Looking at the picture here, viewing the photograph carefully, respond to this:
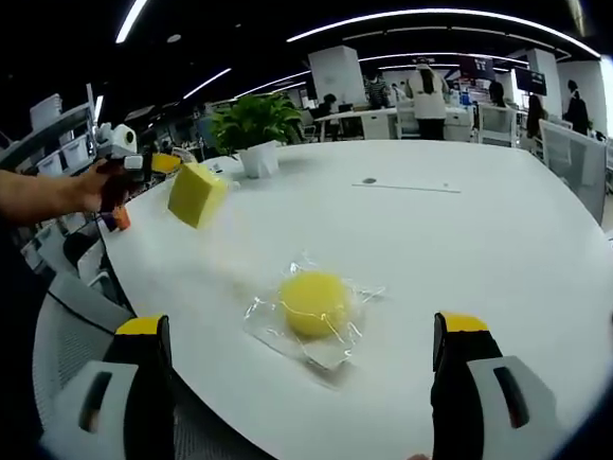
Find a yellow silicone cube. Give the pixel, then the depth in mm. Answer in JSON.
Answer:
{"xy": [197, 194], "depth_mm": 297}

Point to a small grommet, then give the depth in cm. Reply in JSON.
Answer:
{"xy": [371, 181], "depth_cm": 58.6}

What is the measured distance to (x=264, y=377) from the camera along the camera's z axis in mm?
196

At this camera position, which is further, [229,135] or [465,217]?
[229,135]

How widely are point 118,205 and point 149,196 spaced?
1.156 meters

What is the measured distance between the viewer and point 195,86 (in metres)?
4.311

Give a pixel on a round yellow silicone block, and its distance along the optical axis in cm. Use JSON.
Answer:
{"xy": [314, 303], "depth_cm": 22.8}

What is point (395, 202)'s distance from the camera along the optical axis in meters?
0.458

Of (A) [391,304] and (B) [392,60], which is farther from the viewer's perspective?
(B) [392,60]

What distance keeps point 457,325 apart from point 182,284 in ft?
1.357

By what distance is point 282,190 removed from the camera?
672 millimetres

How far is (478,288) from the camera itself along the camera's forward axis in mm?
219

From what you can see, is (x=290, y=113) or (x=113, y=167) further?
(x=290, y=113)

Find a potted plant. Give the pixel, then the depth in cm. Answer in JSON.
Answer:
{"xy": [253, 128], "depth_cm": 70.7}

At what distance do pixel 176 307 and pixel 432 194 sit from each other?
568 millimetres

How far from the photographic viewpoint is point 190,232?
1.794 ft

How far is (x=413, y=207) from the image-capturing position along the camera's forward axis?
1.402ft

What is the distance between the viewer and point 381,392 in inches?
6.26

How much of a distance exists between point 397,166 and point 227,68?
17.554 feet

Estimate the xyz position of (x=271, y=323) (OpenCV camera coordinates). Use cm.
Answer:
(-4.3, 11.8, 26.1)

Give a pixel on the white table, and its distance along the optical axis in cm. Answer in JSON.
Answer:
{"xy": [470, 245], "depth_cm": 28.8}

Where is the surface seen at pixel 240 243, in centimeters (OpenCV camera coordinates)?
(-13.5, 2.8, 44.8)
